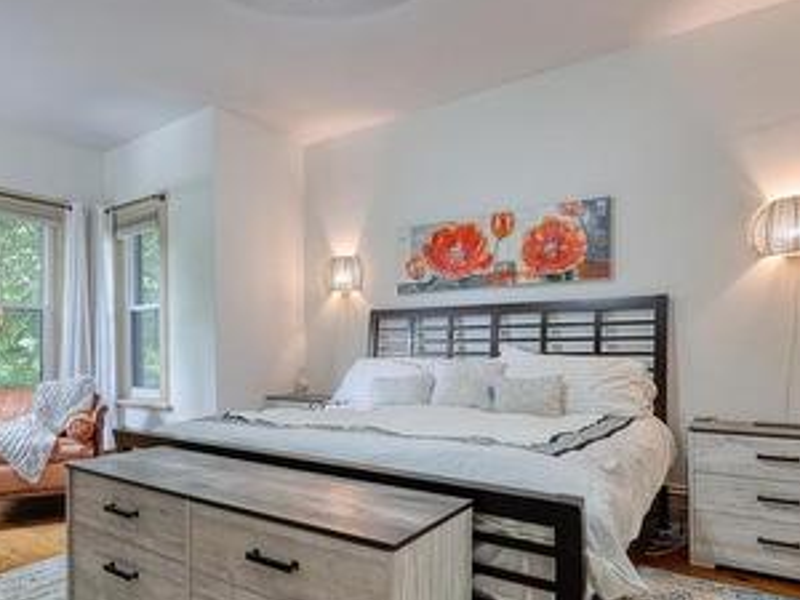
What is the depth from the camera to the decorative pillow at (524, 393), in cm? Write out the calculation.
Opposite edges: (492, 394), (565, 395)
Actual size parallel to the image plane: about 37.5 cm
Apparent size = sqrt((565 - 492)^2 + (395 - 394)^2) = 73 px
Focal length: about 570 px
Depth = focal length * actual size / apparent size = 570 * 37.5 / 73 = 292.8 cm
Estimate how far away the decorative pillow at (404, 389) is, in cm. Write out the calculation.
Opposite edges: (370, 391), (431, 389)
Actual size parallel to the image plane: about 35.0 cm
Apparent size = sqrt((431 - 370)^2 + (391 - 389)^2) = 61 px
Depth = focal length * actual size / apparent size = 570 * 35.0 / 61 = 327.0 cm
